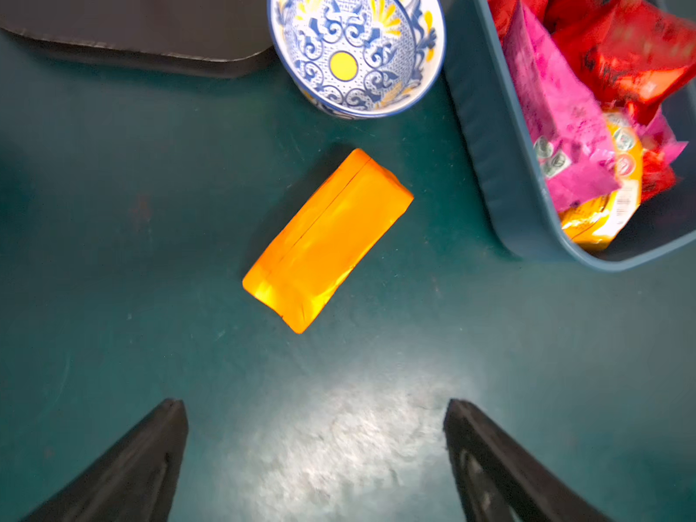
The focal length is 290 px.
In the tool frame, the up-or-down offset from the tool line to the blue storage box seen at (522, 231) is 0.006 meters up.
In the tool frame, the up-or-down offset from the tool line to the orange tea bag seen at (351, 211) is 0.022 meters up.
In the tool frame, the up-or-down offset from the tool line to the red tea bag seen at (635, 51) is 0.114 meters up.
In the tool frame, the up-or-down offset from the tool line to the pink packet seen at (563, 113) is 0.080 meters up.
The side offset from the fingertips to the blue storage box works out to 0.150 meters right.
The side of the gripper that the pink packet seen at (563, 113) is on is the right.
